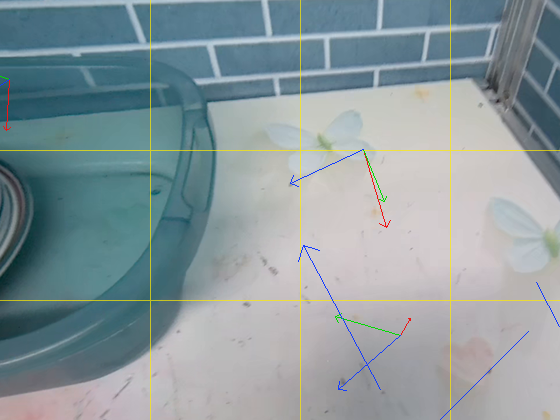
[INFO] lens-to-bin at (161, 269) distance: 9 in
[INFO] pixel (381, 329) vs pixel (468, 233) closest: Pixel (381, 329)
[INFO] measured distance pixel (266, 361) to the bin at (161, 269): 4 in
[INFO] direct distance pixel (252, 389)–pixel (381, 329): 4 in
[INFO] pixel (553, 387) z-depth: 9 in
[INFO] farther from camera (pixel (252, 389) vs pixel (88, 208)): Pixel (88, 208)
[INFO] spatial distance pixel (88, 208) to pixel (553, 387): 16 in
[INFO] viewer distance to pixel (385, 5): 17 in
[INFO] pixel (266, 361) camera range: 11 in
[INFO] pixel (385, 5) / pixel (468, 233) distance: 10 in
